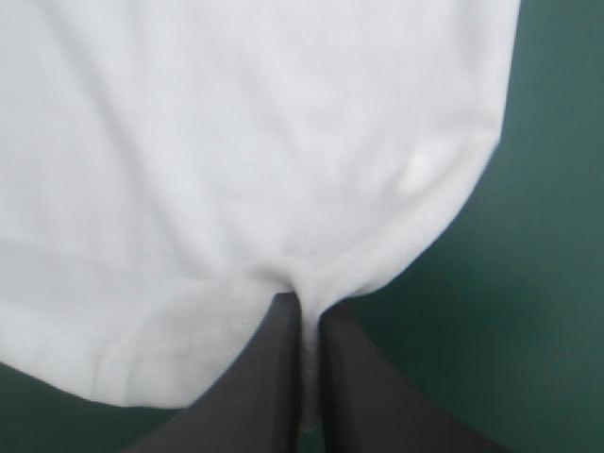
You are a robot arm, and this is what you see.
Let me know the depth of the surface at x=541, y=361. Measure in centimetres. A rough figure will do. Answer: 16 centimetres
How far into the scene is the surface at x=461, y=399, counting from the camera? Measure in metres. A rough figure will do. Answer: 0.17 metres
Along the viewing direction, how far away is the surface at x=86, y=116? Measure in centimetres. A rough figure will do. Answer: 18 centimetres
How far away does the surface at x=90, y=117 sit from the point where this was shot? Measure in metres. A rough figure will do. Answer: 0.18 metres
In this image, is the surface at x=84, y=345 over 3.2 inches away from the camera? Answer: Yes
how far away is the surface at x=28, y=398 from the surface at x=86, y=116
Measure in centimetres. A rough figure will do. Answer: 13 centimetres
